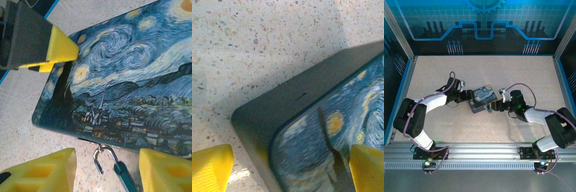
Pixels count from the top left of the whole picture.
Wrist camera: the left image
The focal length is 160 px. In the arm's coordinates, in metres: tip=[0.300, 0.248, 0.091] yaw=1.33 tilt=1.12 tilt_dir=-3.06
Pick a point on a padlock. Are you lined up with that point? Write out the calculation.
Padlock: pixel (121, 172)
Where the gripper would land if lowered straight down: (115, 158)
Gap right in the picture ≈ -0.021 m (as if seen from straight overhead; perspective puts the point's pixel right of the landing spot)
Gap up in the picture ≈ -0.002 m
Picture right, in the arm's axes = (cos(yaw), sin(yaw)) = (cos(1.33), sin(1.33)) = (0.238, 0.971)
Picture up, in the arm's axes = (-sin(yaw), cos(yaw)) = (-0.971, 0.238)
Move = gap right · picture right + gap up · picture up = -0.021 · (0.238, 0.971) + (-0.002) · (-0.971, 0.238) = (-0.003, -0.021) m
New position = tip + move = (0.300, 0.248) + (-0.003, -0.021) = (0.297, 0.227) m
Distance to move = √((-0.003)² + (-0.021)²) = 0.021 m
Lined up (within 0.02 m)? 0.021 ≥ 0.02, so no
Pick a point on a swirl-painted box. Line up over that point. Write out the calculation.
Swirl-painted box: pixel (144, 80)
Where the gripper would land if lowered straight down: (115, 158)
Gap right in the picture ≈ 0.028 m
Gap up in the picture ≈ 0.048 m
Picture right, in the arm's axes = (cos(yaw), sin(yaw)) = (cos(1.33), sin(1.33)) = (0.238, 0.971)
Picture up, in the arm's axes = (-sin(yaw), cos(yaw)) = (-0.971, 0.238)
Move = gap right · picture right + gap up · picture up = 0.028 · (0.238, 0.971) + 0.048 · (-0.971, 0.238) = (-0.040, 0.039) m
New position = tip + move = (0.300, 0.248) + (-0.040, 0.039) = (0.260, 0.287) m
Distance to move = √((-0.040)² + 0.039²) = 0.056 m
Already lined up (within 0.02 m)? 0.056 ≥ 0.02, so no
